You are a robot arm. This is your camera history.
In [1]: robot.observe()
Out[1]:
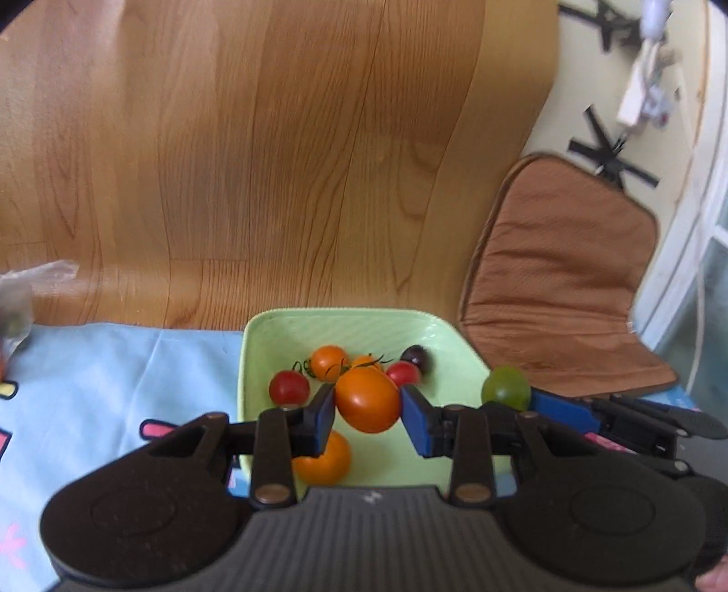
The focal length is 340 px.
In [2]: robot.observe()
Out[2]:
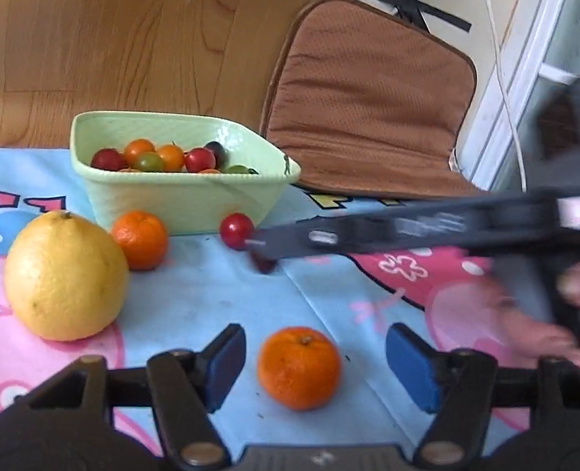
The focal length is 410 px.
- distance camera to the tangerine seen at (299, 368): 15 cm
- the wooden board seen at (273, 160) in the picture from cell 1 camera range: 23 cm
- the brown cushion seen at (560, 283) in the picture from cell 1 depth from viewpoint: 35 cm
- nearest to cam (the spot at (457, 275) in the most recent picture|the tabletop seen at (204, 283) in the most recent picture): the tabletop seen at (204, 283) in the most recent picture
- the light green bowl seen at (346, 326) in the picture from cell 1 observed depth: 25 cm
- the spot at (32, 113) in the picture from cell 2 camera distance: 33 cm
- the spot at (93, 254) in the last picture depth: 15 cm
